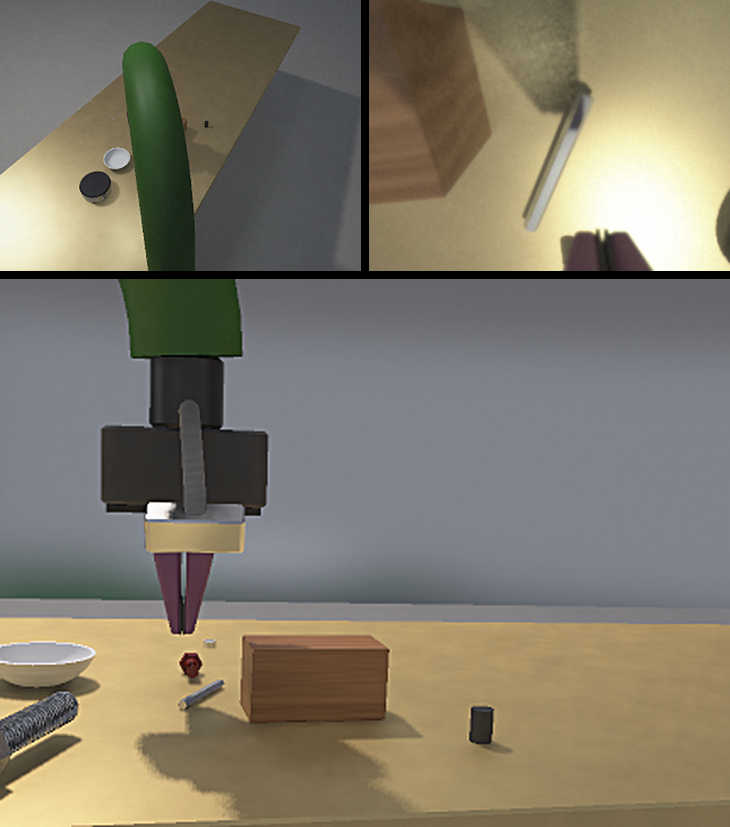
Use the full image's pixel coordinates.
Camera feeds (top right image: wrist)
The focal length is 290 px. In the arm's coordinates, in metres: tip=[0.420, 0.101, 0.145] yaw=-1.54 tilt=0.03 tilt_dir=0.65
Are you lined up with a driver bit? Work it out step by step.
Driver bit: at (558, 160)
Where the gripper would land: (590, 176)
Error right in the image ~ -0.014 m
Error up in the image ~ 0.010 m
Image right, in the arm's axes = (cos(yaw), sin(yaw)) = (cos(-1.54), sin(-1.54)) = (0.031, -1.000)
Image up, in the arm's axes = (-sin(yaw), cos(yaw)) = (1.000, 0.031)
Move = error right * image right + error up * image up = -0.014 * (0.031, -1.000) + 0.010 * (1.000, 0.031) = (0.010, 0.014) m
Target = tip + move = (0.420, 0.101) + (0.010, 0.014) = (0.430, 0.115) m
Length of the move = sqrt(0.010**2 + 0.014**2) = 0.017 m
Lined up (within 0.02 m)? 0.017 < 0.02, so yes
